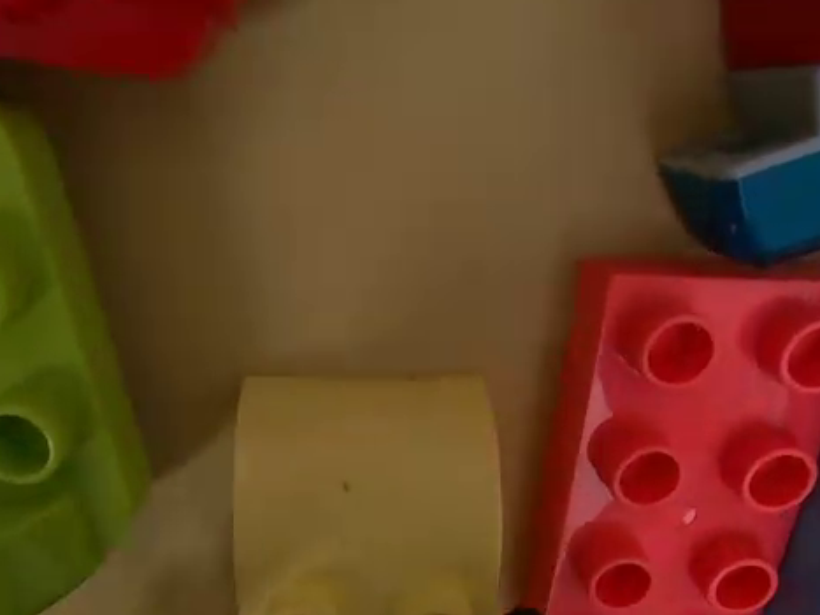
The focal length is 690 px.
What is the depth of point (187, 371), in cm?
9.5
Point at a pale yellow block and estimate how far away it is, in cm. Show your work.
Position in the image: (366, 538)
Opposite edges: (236, 569), (497, 569)
Span in the image = 497 - 236 = 261 px
True span ≈ 3.1 cm
Distance = focal length · true span / span in the image = 690 · 3.1 / 261 = 8.2 cm
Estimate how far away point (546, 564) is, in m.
0.099
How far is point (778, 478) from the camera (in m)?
0.087
